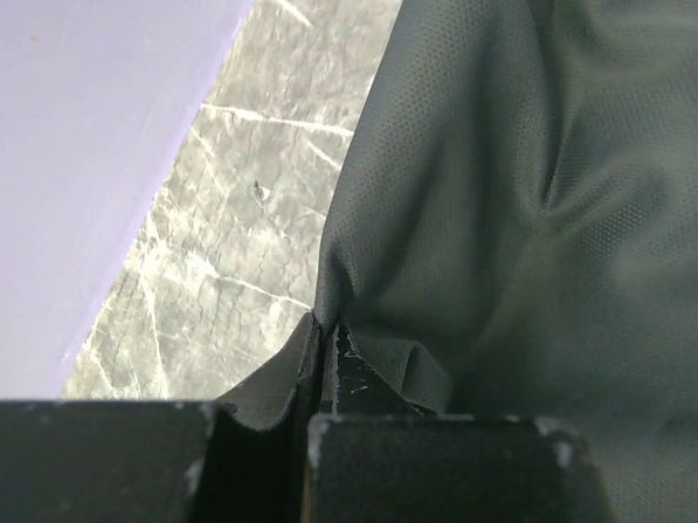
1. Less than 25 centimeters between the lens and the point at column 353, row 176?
Yes
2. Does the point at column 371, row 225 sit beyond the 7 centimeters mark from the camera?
Yes
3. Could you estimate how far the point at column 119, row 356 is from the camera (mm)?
Approx. 307 millimeters
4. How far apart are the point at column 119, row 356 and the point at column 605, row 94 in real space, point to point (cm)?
Approx. 31.0 centimeters
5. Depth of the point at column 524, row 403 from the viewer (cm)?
Approx. 15.6 centimeters
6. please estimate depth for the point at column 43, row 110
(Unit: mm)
Approx. 256 millimeters
